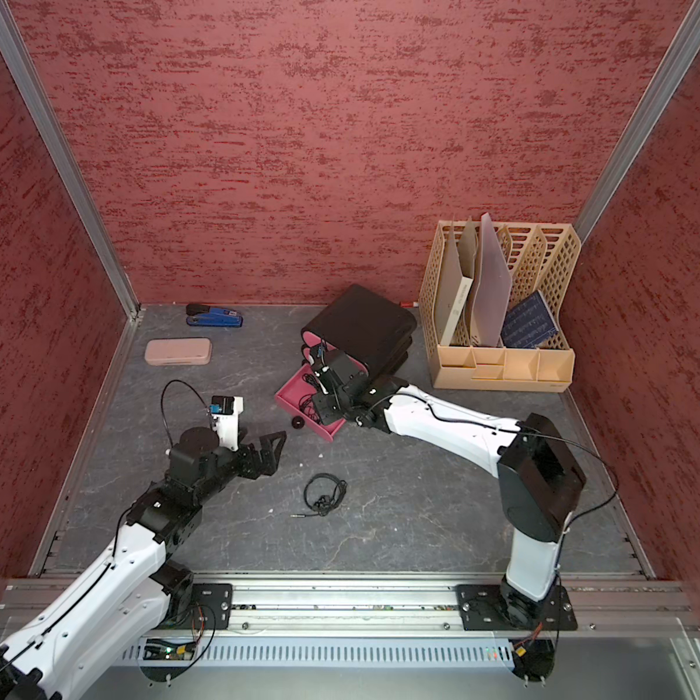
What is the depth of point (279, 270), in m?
1.174
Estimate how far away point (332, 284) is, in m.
1.208
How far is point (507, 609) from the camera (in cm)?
67.5
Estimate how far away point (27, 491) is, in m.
0.822
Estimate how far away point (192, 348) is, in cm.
111.3
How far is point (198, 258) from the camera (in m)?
1.142
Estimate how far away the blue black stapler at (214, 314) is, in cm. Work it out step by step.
True span ≈ 15.2 cm
Edge pixels: (186, 314), (241, 314)
Span in the image = 241 - 186 = 55 px
Focal length ≈ 420 px
Depth = focal length × true span / span in the image = 420 × 15.2 / 55 = 116.1 cm
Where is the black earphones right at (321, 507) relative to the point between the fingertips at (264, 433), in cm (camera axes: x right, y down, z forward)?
11.0, 16.3, 5.6
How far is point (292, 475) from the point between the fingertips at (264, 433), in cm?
16.0
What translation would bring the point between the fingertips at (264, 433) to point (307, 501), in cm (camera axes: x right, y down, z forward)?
8.1, 15.6, 6.9
